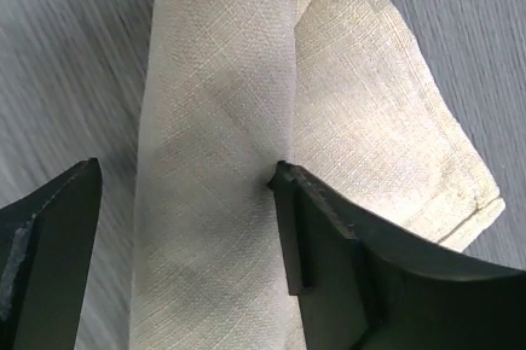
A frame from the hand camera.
The cloth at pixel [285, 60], left or right of the fingertips, and how much?
Close to 0.029 m right.
How far does the TCP still need to travel forward to reach the level of the cloth?
0.023 m forward.
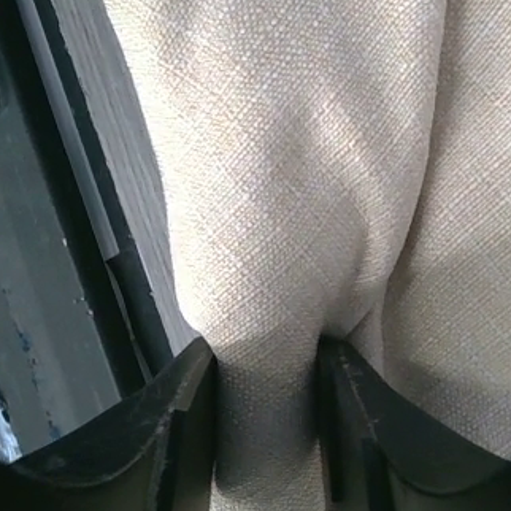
The cloth at pixel [489, 154], left or right of the fingertips, and how much?
Close to 0.042 m right.
How far does the TCP still need to travel forward to reach the level of the cloth at pixel [489, 154]?
0.013 m forward.
